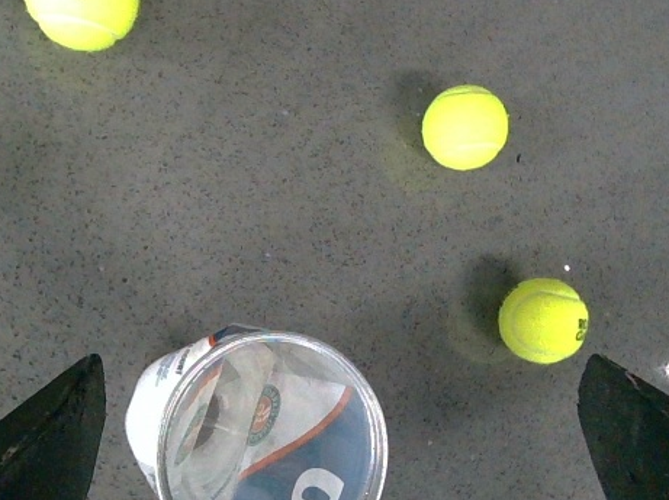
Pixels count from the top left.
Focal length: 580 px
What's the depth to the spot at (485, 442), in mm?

The depth is 474mm.

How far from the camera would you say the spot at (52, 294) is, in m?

0.340m or so.

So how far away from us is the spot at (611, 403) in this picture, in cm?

Depth: 9.6cm.

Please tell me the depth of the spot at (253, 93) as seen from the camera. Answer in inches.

I'd say 17.2in.

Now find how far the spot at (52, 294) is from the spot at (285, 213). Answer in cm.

I'd say 17.0cm.

